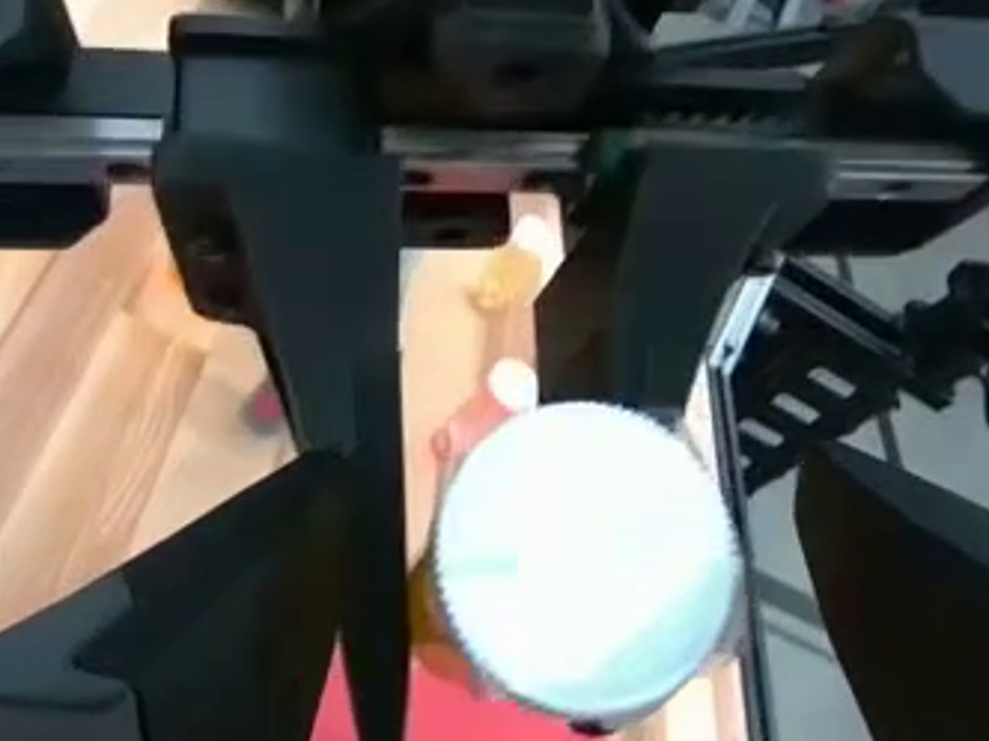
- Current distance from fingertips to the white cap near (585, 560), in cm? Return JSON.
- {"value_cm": 2.9}
